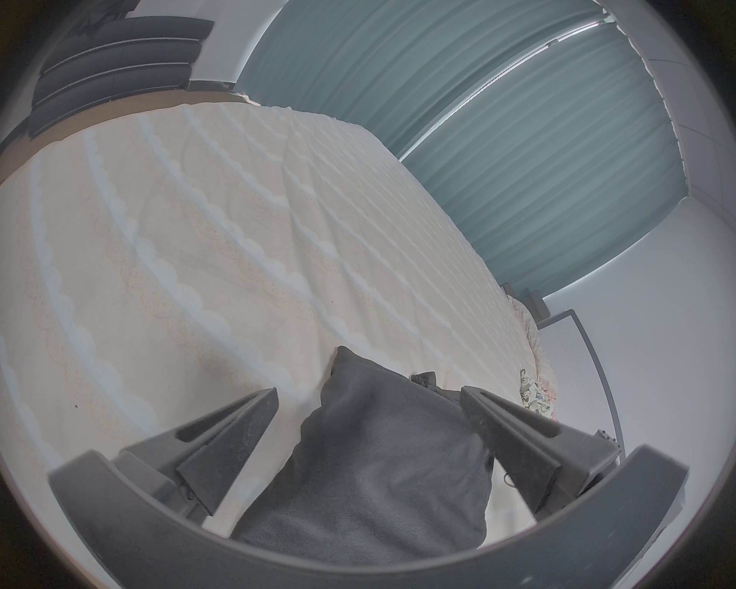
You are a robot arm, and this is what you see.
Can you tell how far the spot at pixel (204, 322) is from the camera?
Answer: The depth is 4.4 inches.
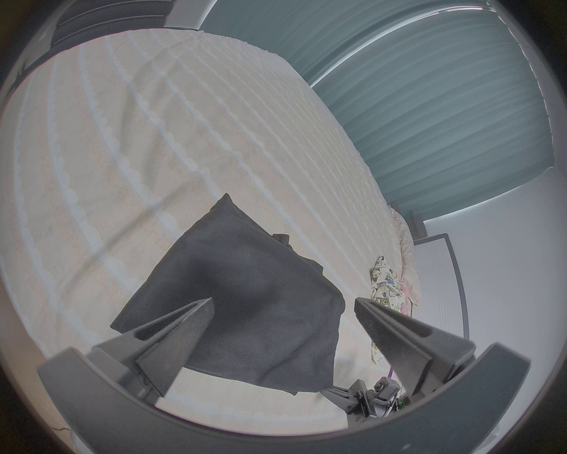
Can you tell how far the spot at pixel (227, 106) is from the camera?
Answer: The depth is 10.5 inches.
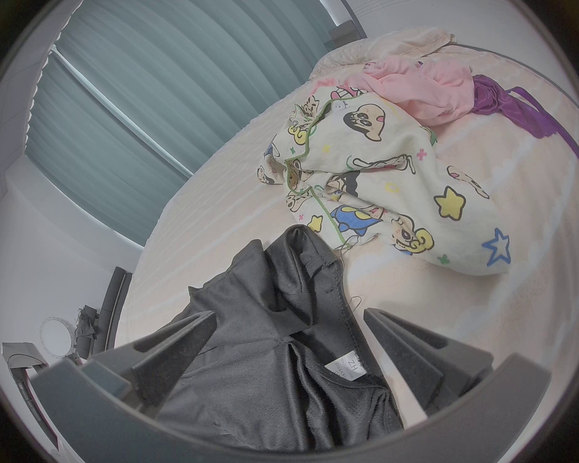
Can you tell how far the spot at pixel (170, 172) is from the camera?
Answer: The depth is 52.0 inches.
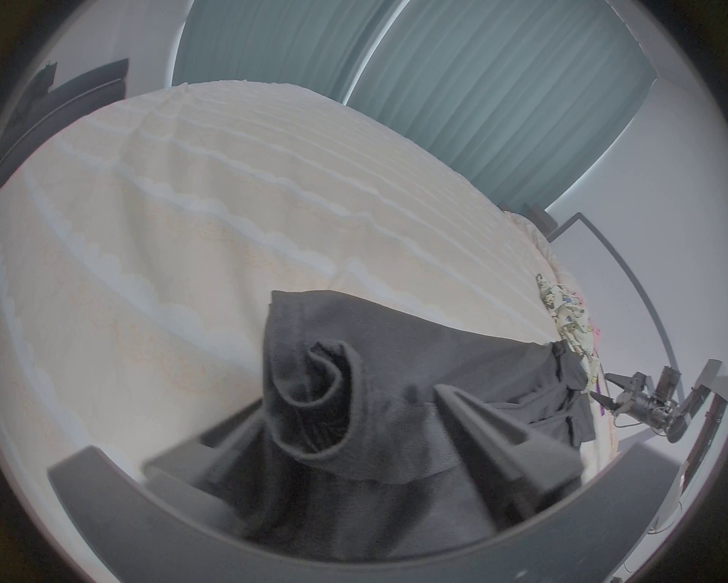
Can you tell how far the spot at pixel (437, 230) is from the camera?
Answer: The depth is 10.7 inches.
